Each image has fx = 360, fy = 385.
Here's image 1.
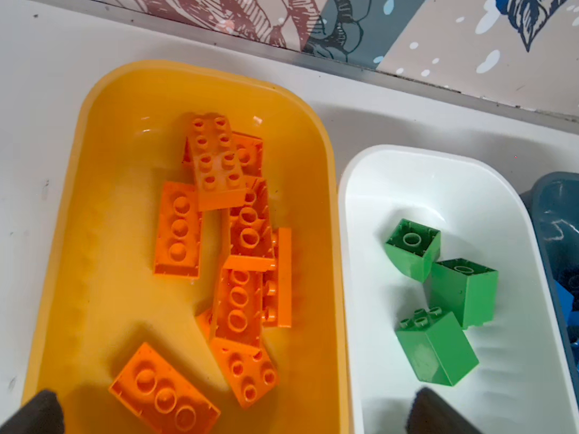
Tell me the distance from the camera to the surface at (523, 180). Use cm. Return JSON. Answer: {"result_cm": 42.2}
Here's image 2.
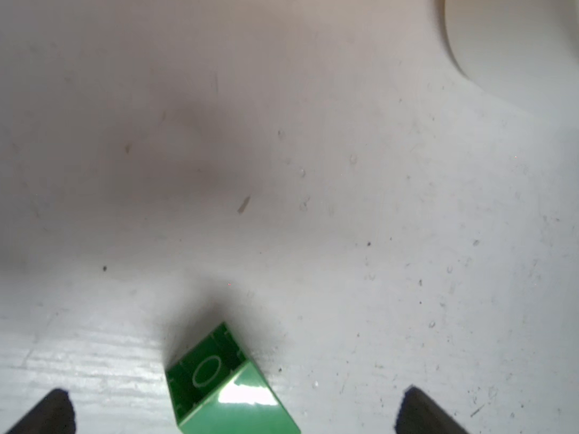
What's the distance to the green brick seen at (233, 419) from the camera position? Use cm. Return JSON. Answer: {"result_cm": 12.7}
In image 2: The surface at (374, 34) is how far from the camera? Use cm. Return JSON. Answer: {"result_cm": 16.9}
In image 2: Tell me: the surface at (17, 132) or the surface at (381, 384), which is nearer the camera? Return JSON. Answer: {"result": "surface at (17, 132)"}
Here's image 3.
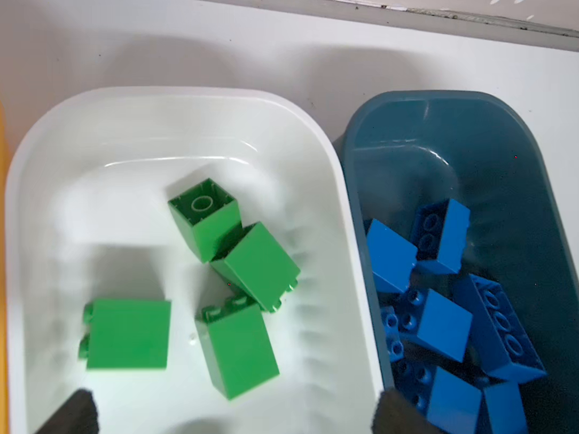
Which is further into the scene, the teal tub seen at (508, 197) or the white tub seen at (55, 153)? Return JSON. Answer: {"result": "teal tub"}
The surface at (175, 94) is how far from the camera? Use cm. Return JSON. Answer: {"result_cm": 16.9}
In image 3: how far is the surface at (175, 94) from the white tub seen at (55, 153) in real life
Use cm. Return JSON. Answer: {"result_cm": 6.3}
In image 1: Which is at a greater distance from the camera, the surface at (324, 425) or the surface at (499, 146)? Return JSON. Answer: {"result": "surface at (499, 146)"}
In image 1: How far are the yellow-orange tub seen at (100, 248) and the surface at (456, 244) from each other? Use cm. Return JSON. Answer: {"result_cm": 29.8}
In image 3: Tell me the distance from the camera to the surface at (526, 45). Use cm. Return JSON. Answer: {"result_cm": 41.6}
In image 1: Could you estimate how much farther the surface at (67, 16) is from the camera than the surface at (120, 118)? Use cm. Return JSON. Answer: {"result_cm": 3.9}
